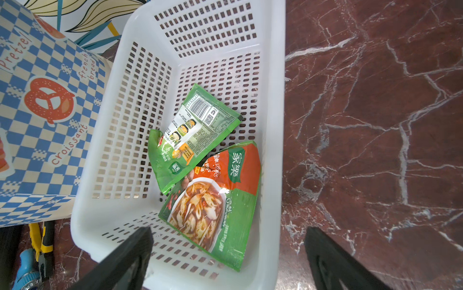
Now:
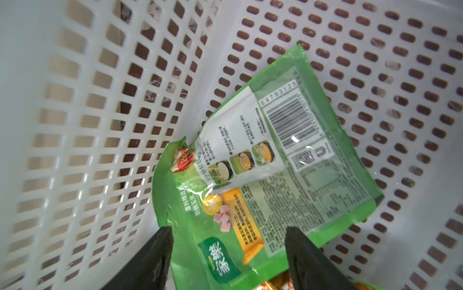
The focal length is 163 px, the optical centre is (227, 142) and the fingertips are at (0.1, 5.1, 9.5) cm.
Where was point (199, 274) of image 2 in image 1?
[168, 176]
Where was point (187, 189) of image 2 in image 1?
[164, 151]
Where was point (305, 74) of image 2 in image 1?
[200, 91]
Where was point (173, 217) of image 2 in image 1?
[159, 164]
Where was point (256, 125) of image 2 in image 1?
[186, 115]
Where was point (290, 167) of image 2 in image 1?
[204, 124]
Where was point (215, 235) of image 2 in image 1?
[175, 161]
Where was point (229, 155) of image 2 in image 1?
[176, 128]
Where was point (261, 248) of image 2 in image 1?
[193, 156]
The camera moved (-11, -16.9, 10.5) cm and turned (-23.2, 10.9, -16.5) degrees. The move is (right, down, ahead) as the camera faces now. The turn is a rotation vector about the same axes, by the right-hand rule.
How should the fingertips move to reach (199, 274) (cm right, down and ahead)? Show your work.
Same point in image 1: (168, 176)
Lens distortion: small
With the camera's turn undone = (168, 176) rotated by (23.2, -10.9, 16.5) degrees = (130, 84)
Shift in y = 84 - 274 = -190 px
Pixels from centre = 84 - 142 = -58 px
Depth = (focal length * move down - pixels from centre * move ahead) / shift = (163 * (-16.9) - (-58) * 10.5) / (-190) = (-2754.7 - (-609)) / (-190) = -2145.7 / (-190) = 11.3 cm
Right of the camera: about -1.9 cm
Down from the camera: about 8.5 cm
Offset = (right, down, depth) - fingertips = (-1.9, 8.5, 11.3) - (0.1, 5.1, 9.5) = (-2.0, 3.4, 1.8) cm
Between the fingers? no
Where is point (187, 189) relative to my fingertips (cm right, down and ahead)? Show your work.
Same point in image 1: (164, 151)
Lens distortion: small
With the camera's turn undone = (164, 151) rotated by (23.2, -10.9, 16.5) degrees = (128, 52)
Shift in y = 52 - 189 = -137 px
Pixels from centre = 52 - 142 = -90 px
Depth = (focal length * move down - pixels from centre * move ahead) / shift = (163 * (-16.9) - (-90) * 10.5) / (-137) = (-2754.7 - (-945)) / (-137) = -1809.7 / (-137) = 13.2 cm
Right of the camera: about -3.2 cm
Down from the camera: about 3.5 cm
Offset = (right, down, depth) - fingertips = (-3.2, 3.5, 13.2) - (0.1, 5.1, 9.5) = (-3.3, -1.6, 3.7) cm
Between the fingers? no
